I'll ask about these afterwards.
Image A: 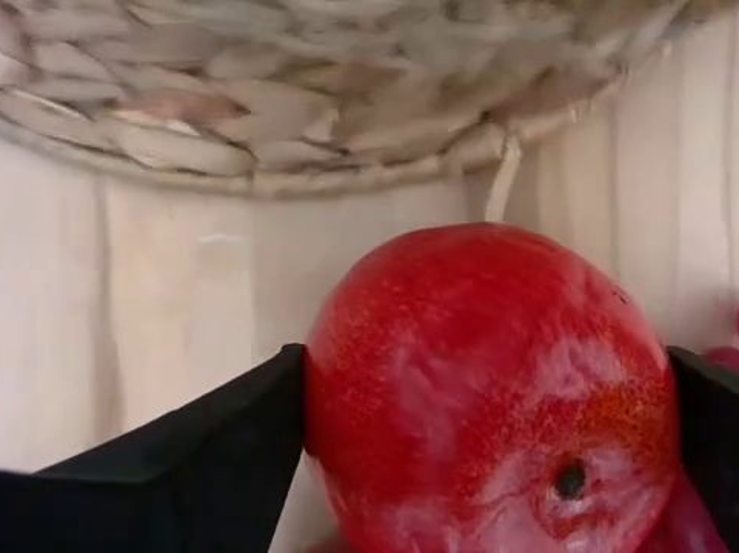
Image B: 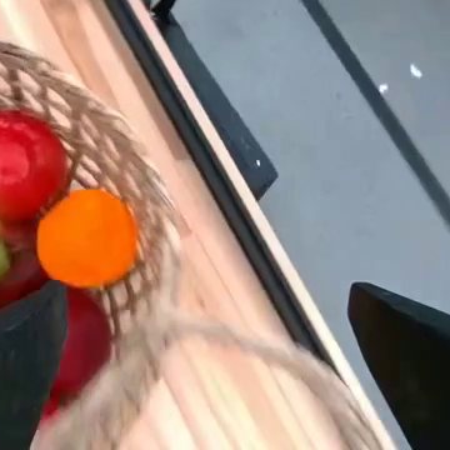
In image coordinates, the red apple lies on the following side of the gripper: left.
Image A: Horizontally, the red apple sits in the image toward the right.
